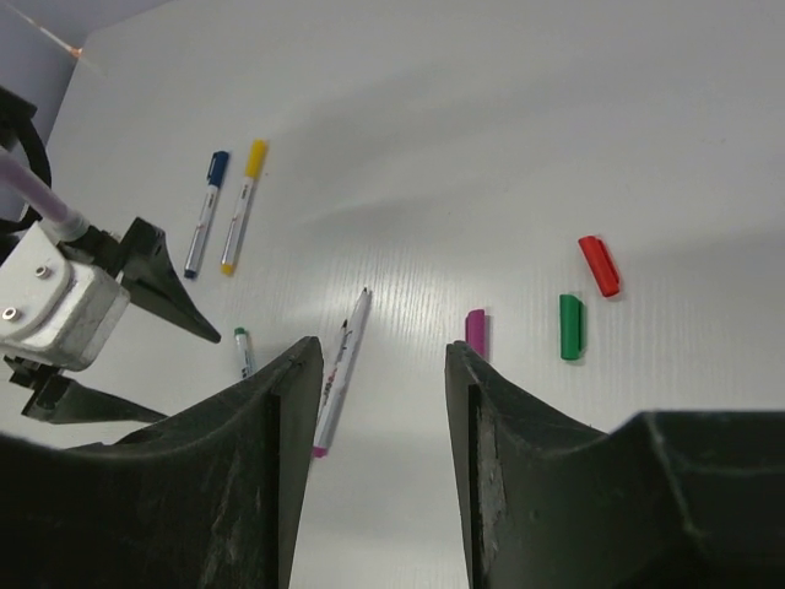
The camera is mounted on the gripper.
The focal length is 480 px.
Moving the red-ended pen at pixel (606, 275) only sideways to close the gap with the blue cap at pixel (216, 172), does it go left or right? Answer: left
Which would a lidar pulse from the camera bounce back from later: the red-ended pen at pixel (606, 275) or the blue cap at pixel (216, 172)? Answer: the blue cap
From the camera's view, to catch the blue cap at pixel (216, 172) before it topples sideways into the red-ended pen at pixel (606, 275), put the support on its left or right side? Answer: right
If a torch held at the camera lights two identical objects, which ends up lit more weakly, the yellow cap at pixel (260, 147) or the red-ended pen at pixel (606, 275)? Answer: the yellow cap
Viewed in portrait after a clockwise quarter-turn, does the yellow cap at pixel (260, 147) lie toward the bottom or top? Answer: top
Suppose someone nudged the yellow cap at pixel (260, 147) farther from the gripper. In the camera's view, would it shift right or left? Answer: left
